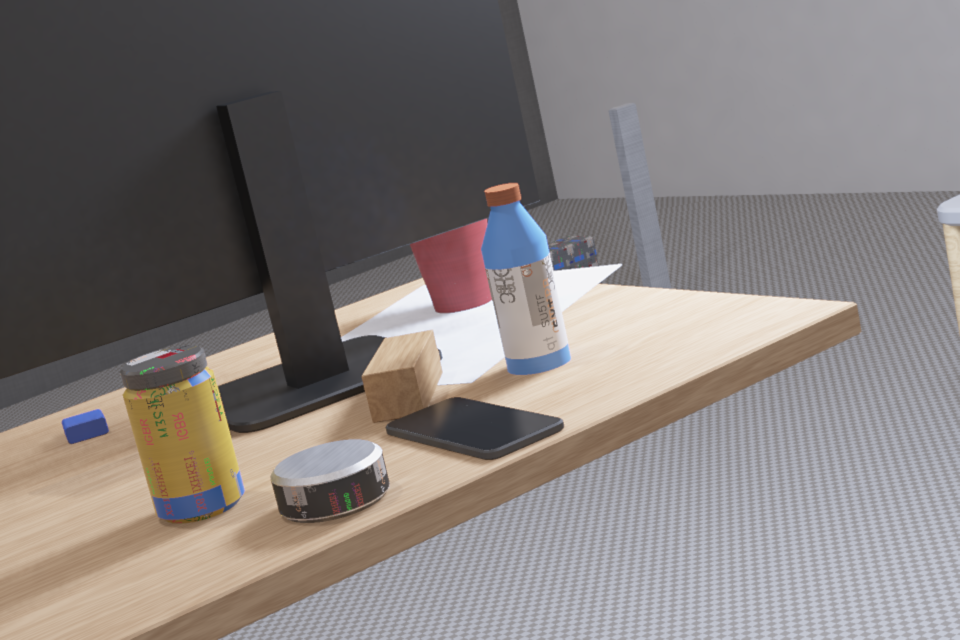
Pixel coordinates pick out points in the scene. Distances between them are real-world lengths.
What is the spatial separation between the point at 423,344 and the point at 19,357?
34.9 centimetres

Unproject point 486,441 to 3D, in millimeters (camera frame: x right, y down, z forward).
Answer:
(5, 93, 1266)

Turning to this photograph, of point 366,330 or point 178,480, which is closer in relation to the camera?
point 178,480

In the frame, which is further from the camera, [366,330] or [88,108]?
[366,330]

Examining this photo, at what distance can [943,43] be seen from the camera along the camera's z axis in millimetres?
4711

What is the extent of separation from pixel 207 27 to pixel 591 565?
1.47m

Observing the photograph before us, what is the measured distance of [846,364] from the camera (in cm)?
346.8

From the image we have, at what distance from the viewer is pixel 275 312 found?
1525 mm

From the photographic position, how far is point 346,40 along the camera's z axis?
1.56 meters

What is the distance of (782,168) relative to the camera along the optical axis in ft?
17.38

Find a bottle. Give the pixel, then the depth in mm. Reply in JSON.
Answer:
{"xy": [522, 286], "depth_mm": 1431}

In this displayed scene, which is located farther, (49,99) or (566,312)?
(566,312)

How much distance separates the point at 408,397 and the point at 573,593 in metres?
1.30

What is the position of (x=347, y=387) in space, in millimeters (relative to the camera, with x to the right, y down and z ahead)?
(-121, 62, 1502)

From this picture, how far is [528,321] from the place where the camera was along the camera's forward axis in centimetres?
143.9

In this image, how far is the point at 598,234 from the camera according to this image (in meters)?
5.34

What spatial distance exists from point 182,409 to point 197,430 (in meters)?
0.02

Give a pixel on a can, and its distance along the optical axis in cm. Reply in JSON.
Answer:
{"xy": [330, 481], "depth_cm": 118.2}

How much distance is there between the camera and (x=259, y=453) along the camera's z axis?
1396mm
